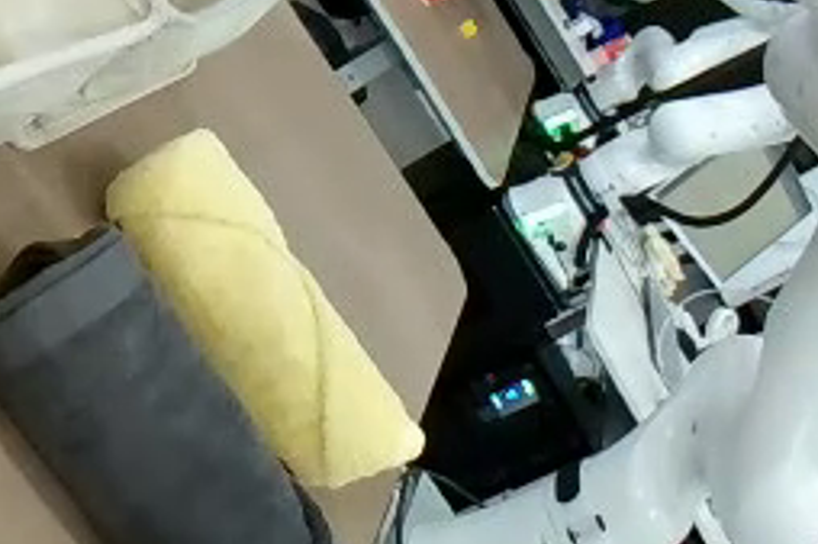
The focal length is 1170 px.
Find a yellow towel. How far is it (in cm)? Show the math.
Pixel: (188, 207)
Endpoints: (149, 154), (369, 472)
Size in the image = √((369 - 149)² + (472 - 154)²) = 387 px
Real size ≈ 21.1 cm
Distance = focal length × real size / size in the image = 1170 × 21.1 / 387 = 63.8 cm
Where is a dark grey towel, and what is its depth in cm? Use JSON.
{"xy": [88, 358], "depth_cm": 46.6}
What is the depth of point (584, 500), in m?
1.000
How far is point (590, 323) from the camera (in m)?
2.157
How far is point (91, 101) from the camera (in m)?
0.619
